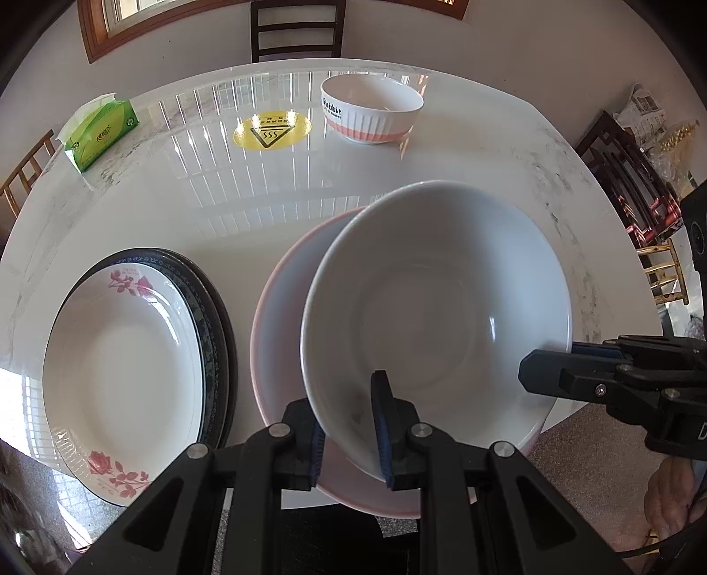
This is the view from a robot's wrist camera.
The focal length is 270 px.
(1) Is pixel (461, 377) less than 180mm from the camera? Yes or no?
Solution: Yes
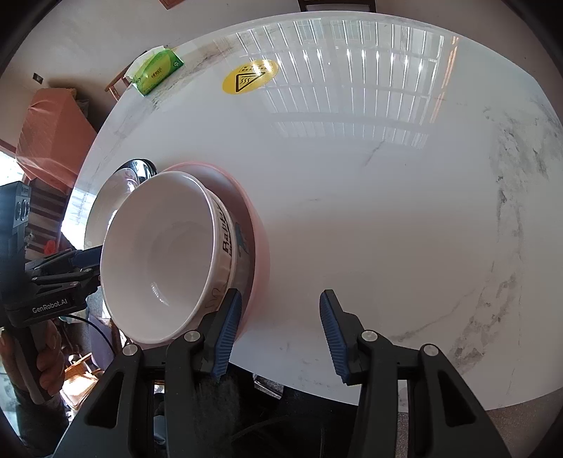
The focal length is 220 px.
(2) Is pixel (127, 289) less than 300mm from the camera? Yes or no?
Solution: Yes
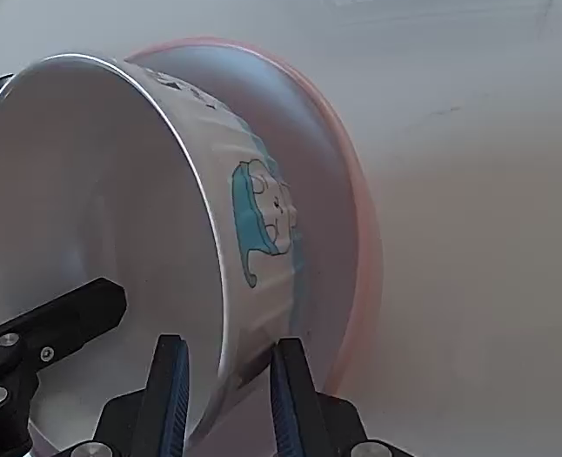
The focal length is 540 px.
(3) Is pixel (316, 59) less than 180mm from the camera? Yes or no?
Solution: No
